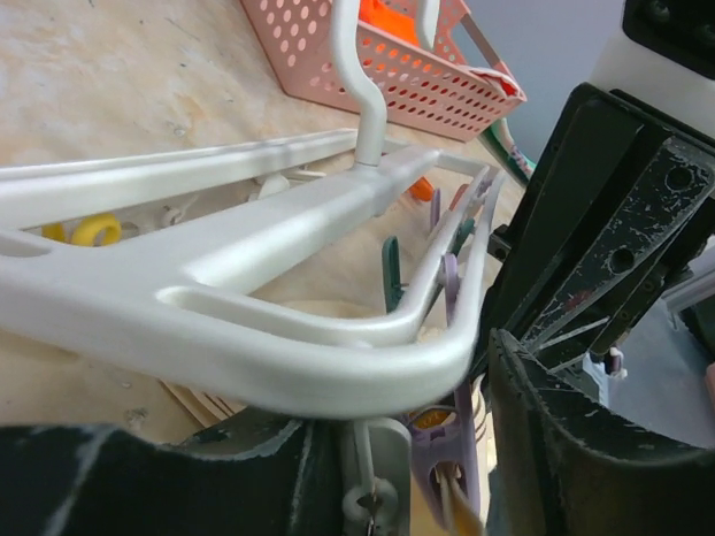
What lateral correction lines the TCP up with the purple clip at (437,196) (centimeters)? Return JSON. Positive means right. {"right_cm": 0.9}
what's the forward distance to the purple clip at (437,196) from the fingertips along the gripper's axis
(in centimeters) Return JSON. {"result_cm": 25.7}
